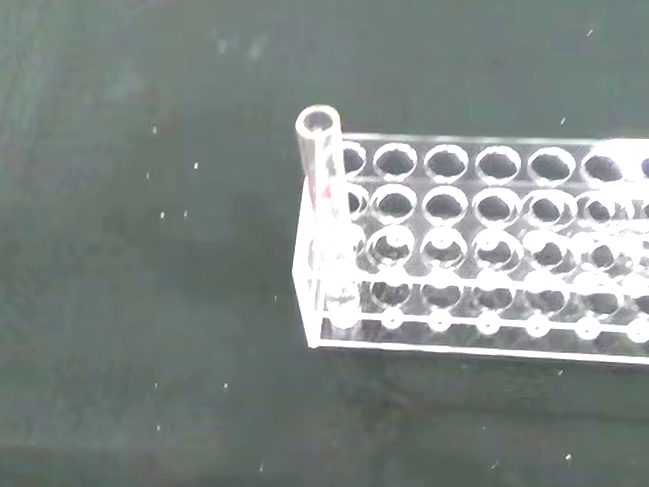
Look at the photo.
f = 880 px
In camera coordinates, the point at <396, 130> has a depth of 0.516 meters.
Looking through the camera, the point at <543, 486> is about 0.396 meters away.
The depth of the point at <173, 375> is 0.439 meters.
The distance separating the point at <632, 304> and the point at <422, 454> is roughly 0.124 meters.
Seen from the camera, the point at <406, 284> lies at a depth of 0.418 meters.
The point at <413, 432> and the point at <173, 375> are 0.122 meters apart.
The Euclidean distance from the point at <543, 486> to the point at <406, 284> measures 0.109 meters.
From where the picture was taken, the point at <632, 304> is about 0.423 meters away.
